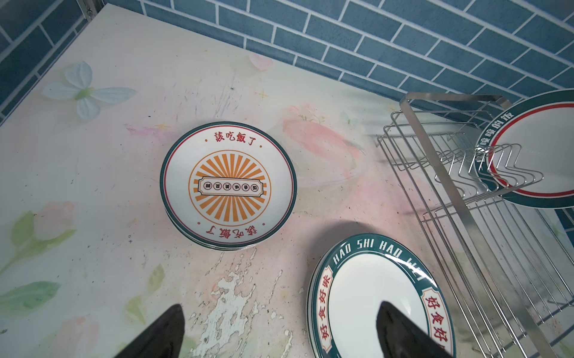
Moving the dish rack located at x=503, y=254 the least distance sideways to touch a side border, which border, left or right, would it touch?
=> Right
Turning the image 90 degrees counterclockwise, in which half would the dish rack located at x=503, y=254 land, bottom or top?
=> Top
